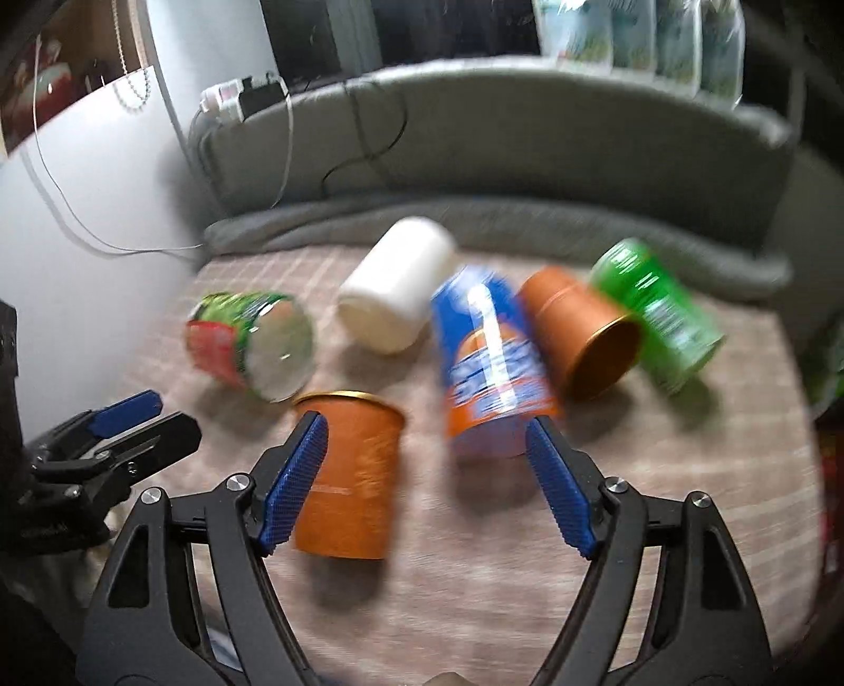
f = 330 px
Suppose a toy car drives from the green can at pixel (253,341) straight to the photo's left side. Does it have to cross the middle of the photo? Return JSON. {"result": "no"}
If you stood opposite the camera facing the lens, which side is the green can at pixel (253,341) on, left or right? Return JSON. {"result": "right"}
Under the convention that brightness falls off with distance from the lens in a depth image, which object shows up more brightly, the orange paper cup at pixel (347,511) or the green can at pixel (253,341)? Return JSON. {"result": "the orange paper cup"}
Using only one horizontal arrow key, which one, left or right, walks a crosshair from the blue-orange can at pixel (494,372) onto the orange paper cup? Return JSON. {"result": "left"}
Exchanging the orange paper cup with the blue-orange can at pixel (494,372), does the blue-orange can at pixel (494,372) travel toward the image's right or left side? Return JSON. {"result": "left"}
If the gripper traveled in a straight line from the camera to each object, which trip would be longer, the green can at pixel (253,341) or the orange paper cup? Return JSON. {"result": "the green can"}
